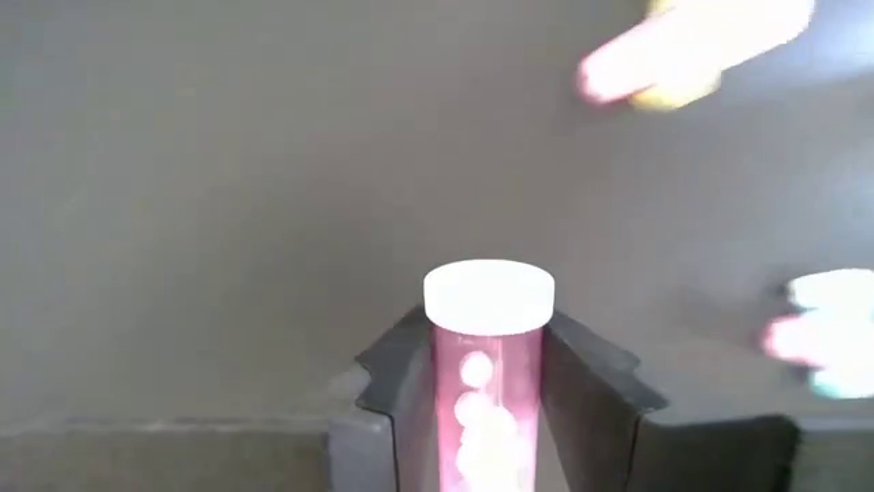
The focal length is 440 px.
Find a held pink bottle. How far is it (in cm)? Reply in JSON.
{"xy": [488, 295], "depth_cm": 8.9}
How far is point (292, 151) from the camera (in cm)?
14.6
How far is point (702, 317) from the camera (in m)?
0.216
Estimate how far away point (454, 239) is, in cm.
16.8
